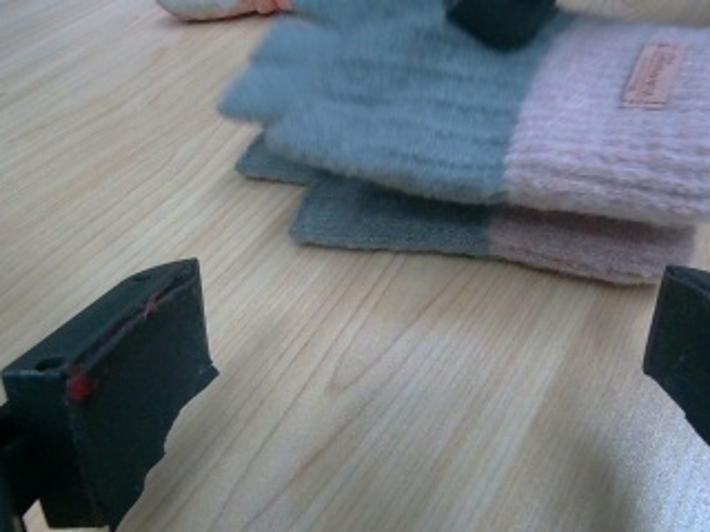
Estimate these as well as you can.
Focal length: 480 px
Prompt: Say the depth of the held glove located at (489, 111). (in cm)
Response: 13.2 cm

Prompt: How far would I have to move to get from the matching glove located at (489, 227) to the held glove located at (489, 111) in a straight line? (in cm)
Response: 3.3 cm

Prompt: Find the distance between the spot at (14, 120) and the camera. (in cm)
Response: 26.4 cm

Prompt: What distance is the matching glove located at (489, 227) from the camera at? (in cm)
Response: 14.2 cm

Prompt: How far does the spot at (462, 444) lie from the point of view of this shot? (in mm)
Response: 113 mm

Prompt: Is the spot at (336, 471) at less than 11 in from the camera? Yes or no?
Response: yes

